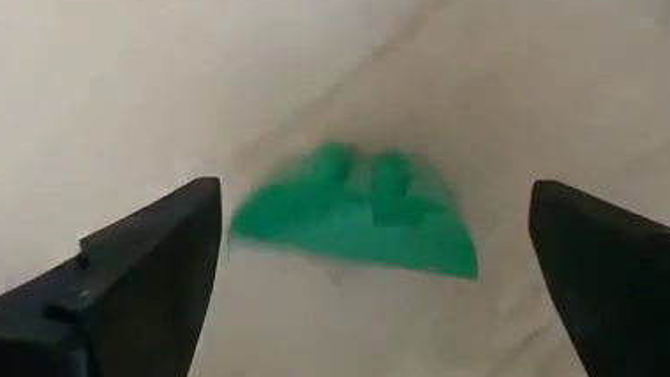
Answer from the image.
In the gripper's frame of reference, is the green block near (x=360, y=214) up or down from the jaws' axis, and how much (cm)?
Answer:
Down 2.0 cm.
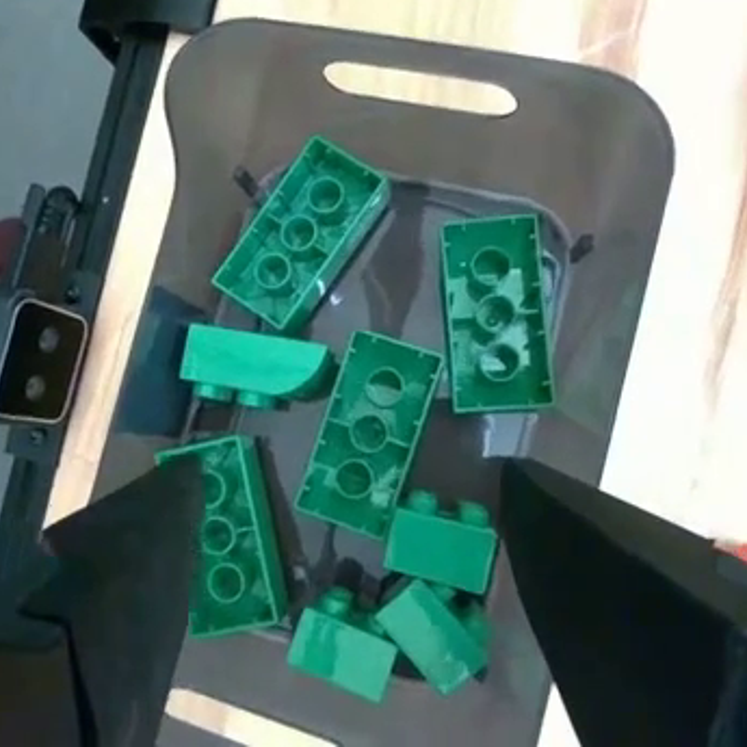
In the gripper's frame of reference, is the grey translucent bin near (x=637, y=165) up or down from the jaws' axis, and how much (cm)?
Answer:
Up 3.9 cm.
